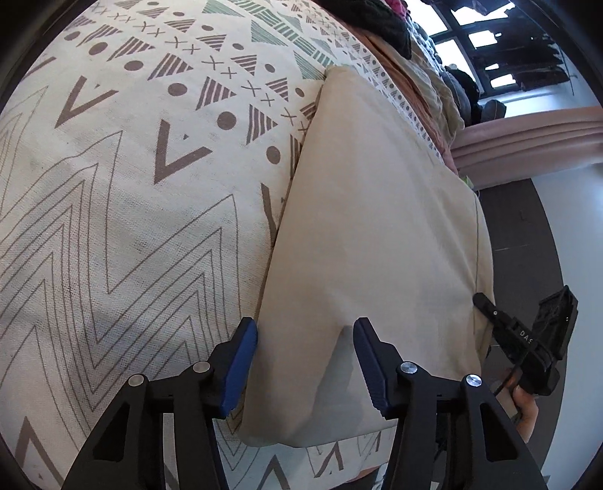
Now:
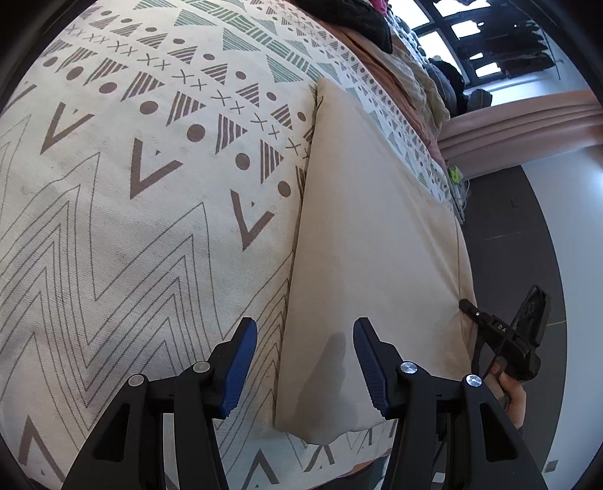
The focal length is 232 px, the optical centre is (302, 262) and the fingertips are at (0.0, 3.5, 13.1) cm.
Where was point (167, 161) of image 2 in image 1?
[196, 147]
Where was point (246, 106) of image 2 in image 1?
[276, 100]
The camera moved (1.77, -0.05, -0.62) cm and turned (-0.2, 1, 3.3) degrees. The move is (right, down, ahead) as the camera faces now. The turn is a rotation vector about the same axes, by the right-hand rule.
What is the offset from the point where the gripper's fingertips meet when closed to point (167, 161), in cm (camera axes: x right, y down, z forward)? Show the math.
In image 1: (196, 147)
Lens distortion: too large to triangulate
Estimated depth: about 12.4 cm
Right of the camera: about -8.9 cm
Down from the camera: about -6.7 cm
From the fingertips = (right, down, depth) - fingertips = (-8.9, -6.7, 12.4) - (0.0, 3.5, 13.1) = (-8.9, -10.2, -0.7) cm
If I closed now, would that point be between the fingertips? no
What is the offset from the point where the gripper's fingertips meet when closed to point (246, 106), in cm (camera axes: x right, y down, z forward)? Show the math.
In image 1: (276, 100)
Lens distortion: too large to triangulate
Estimated depth: about 18.2 cm
Right of the camera: about -5.4 cm
Down from the camera: about -14.9 cm
From the fingertips = (right, down, depth) - fingertips = (-5.4, -14.9, 18.2) - (0.0, 3.5, 13.1) = (-5.4, -18.4, 5.1) cm
If I closed now, would that point be between the fingertips? no
